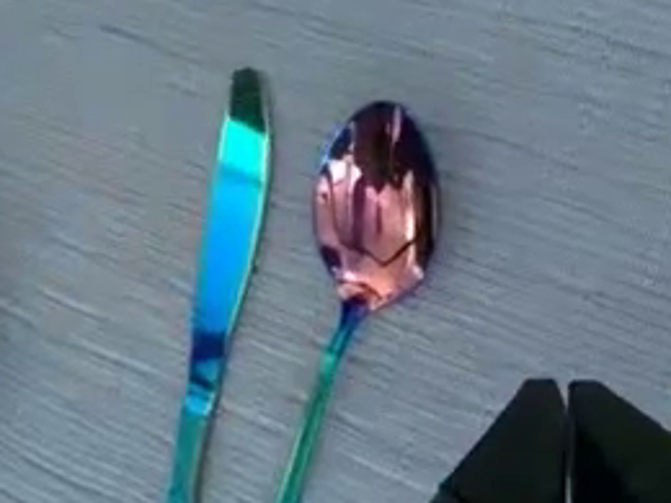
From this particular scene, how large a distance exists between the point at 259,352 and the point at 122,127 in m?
0.092

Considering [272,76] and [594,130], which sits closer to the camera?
[594,130]

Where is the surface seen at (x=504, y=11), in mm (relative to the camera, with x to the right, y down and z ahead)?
(50, -71, 243)

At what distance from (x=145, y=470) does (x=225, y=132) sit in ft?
0.383

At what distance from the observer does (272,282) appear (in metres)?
0.276

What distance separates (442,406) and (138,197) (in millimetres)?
127

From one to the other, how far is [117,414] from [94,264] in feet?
0.170

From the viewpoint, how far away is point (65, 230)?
313mm

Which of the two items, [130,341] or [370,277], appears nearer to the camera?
[370,277]

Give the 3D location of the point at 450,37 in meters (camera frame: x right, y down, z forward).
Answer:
(0.035, -0.064, 0.251)

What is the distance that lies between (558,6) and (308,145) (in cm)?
8.8

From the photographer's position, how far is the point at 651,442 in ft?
0.260

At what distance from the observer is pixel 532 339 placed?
0.237 m

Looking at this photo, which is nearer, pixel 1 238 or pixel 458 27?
pixel 458 27

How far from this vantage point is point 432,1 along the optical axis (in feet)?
0.832

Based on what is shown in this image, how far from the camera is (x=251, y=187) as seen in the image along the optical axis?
0.278 meters

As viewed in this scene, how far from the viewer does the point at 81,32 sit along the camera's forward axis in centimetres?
31.2

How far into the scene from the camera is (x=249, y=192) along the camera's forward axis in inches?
10.96

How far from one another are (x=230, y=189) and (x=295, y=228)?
1.01 inches

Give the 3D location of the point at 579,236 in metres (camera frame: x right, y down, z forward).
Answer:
(0.070, -0.005, 0.231)

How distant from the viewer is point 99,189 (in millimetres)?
307
